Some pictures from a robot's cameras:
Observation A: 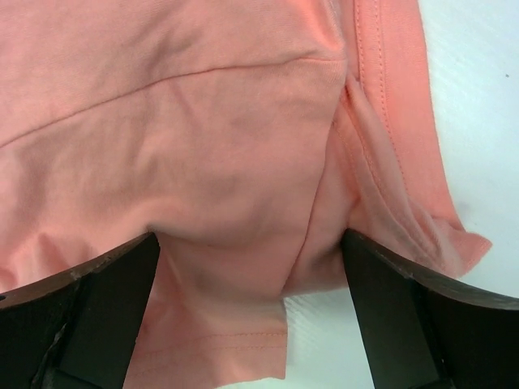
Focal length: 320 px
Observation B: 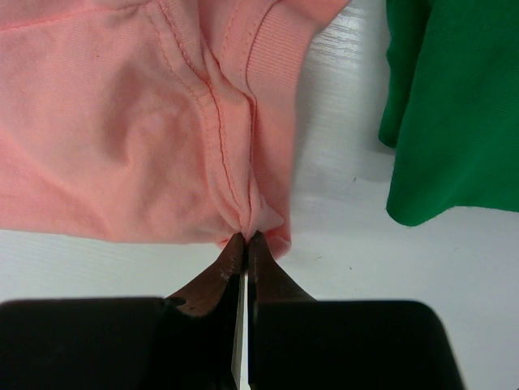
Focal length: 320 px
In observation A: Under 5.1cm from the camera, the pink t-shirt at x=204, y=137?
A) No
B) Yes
A)
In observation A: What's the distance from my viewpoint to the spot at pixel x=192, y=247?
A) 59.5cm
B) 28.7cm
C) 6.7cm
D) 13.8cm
D)
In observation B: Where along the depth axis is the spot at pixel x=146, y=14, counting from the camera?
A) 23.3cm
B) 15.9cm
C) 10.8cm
C)
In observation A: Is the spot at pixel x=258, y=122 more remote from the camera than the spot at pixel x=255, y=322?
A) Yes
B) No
B)
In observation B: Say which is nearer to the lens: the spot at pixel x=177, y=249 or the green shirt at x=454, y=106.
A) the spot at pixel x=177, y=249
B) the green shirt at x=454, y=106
B)
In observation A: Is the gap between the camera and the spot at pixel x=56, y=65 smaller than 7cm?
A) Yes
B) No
B)
